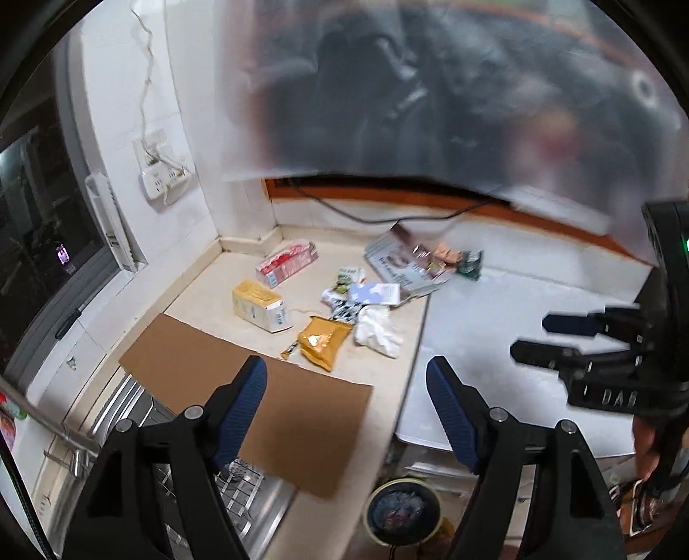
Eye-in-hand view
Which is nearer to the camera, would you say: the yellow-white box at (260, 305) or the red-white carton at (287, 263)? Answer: The closer one is the yellow-white box.
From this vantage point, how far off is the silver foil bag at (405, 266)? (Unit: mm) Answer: It's 513 mm away.
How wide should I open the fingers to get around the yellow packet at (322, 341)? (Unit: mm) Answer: Probably around 60 mm.
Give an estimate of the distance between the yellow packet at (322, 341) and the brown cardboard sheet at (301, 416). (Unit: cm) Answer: Looks like 10.9 cm.
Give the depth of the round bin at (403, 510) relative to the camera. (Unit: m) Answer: 0.634 m.
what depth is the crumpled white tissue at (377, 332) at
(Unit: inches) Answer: Approximately 14.8 in.
